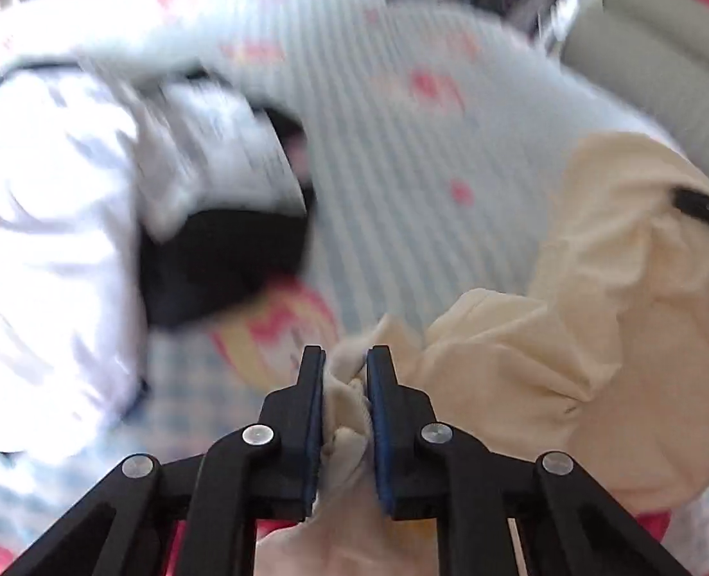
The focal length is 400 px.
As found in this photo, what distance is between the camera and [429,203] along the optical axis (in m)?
0.502

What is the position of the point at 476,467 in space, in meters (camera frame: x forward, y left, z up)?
(0.069, -0.024, -0.035)

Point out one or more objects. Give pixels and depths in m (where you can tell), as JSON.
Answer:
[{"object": "cream garment", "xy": [596, 344]}, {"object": "grey headboard", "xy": [693, 42]}, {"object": "blue checked bed", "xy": [404, 164], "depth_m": 0.541}]

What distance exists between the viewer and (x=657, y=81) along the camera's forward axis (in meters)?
0.800

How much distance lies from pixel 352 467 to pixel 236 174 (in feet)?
1.242

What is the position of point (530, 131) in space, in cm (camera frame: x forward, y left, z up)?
(68.6, -35.3, 30.2)

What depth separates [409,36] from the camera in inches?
31.82

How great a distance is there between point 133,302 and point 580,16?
5.367 ft

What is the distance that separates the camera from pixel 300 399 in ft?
0.300

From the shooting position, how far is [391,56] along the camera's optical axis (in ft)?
2.440

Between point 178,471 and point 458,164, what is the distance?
0.584 m

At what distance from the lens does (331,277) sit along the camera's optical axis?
1.306ft

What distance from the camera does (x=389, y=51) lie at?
0.750 metres

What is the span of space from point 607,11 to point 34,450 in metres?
1.760

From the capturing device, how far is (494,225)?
0.501 m

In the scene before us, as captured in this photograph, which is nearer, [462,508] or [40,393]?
[462,508]

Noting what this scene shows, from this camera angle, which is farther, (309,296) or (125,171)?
(309,296)
